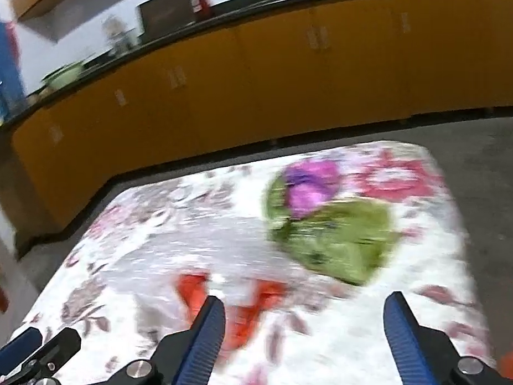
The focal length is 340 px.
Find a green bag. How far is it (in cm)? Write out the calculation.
Pixel: (347, 237)
Edge pixels: (265, 213), (391, 250)
Apparent size = √((391 − 265)² + (250 − 213)²) = 131 px
Real size ≈ 13.2 cm
Distance from the camera = focal length × real size ÷ apparent size = 340 × 13.2 ÷ 131 = 34.3 cm
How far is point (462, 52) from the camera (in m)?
1.384
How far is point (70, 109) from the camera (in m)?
1.630
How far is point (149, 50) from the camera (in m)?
1.511
